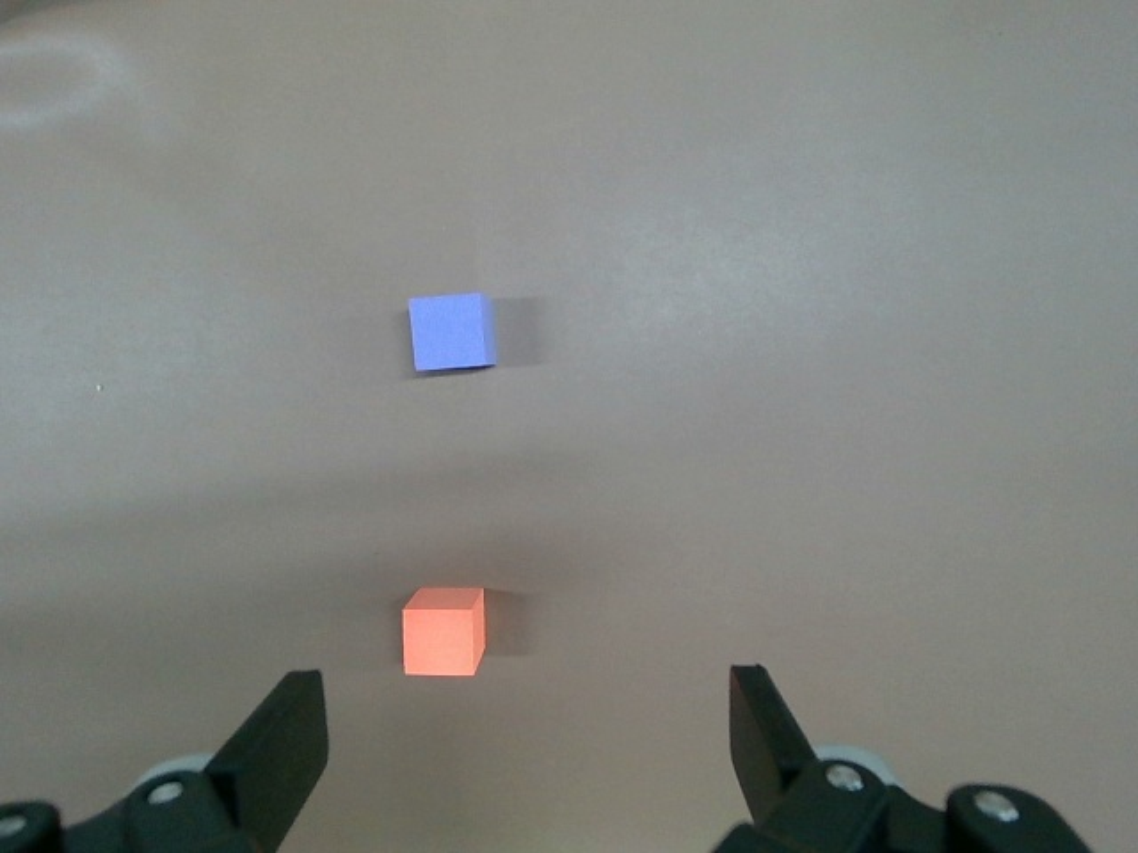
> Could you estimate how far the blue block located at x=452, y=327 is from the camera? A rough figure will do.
563 mm
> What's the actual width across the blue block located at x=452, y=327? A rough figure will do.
67 mm
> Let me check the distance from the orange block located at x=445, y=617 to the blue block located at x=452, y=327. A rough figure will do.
249 mm
